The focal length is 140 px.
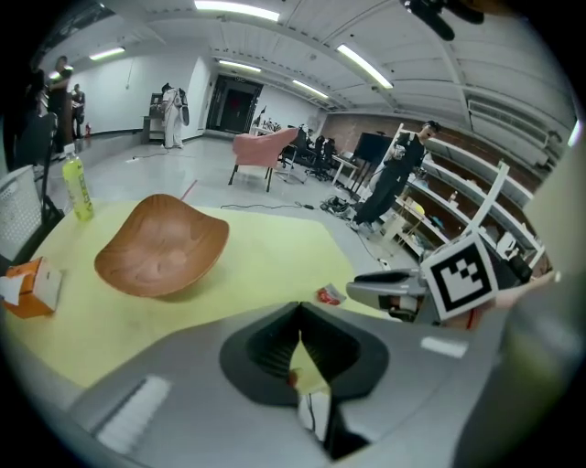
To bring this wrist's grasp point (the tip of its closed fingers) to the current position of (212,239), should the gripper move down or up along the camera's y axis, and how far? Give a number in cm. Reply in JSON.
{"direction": "up", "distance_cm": 4.0}

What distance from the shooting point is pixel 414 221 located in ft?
6.97

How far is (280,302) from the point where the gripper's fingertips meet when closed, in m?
0.18

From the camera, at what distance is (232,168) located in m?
2.01

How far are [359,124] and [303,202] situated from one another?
3982mm

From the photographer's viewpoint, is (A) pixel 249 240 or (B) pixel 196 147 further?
(B) pixel 196 147

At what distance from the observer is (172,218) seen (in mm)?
246

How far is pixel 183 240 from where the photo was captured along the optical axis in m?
0.26

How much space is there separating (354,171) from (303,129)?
1803 mm

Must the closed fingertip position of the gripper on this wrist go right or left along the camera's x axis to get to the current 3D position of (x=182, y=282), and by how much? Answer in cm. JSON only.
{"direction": "left", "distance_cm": 19.7}

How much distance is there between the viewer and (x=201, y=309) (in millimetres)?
190

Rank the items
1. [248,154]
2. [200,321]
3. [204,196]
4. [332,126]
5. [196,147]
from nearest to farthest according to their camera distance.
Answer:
[200,321]
[204,196]
[248,154]
[196,147]
[332,126]

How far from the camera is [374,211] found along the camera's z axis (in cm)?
163.8

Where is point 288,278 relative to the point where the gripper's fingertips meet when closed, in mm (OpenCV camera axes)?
(-29, 52, 203)

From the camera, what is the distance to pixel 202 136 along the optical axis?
3.87 meters

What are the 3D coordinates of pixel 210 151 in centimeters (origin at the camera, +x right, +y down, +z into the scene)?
(-197.0, -185.8, 252.1)

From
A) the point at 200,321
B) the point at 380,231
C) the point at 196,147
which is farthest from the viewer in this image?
the point at 196,147

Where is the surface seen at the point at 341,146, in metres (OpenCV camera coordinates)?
(1.517, -3.067, 4.265)

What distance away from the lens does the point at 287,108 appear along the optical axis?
3.94 meters

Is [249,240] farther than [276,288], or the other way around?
[249,240]

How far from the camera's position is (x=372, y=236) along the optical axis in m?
1.85

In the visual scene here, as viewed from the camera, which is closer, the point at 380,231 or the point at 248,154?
the point at 248,154

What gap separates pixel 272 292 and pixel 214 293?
0.11 m

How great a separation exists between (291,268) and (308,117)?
20.122 feet

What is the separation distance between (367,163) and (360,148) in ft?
1.46

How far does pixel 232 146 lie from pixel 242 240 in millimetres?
4545

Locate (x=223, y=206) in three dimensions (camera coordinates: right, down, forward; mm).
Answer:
(-681, -254, 1169)
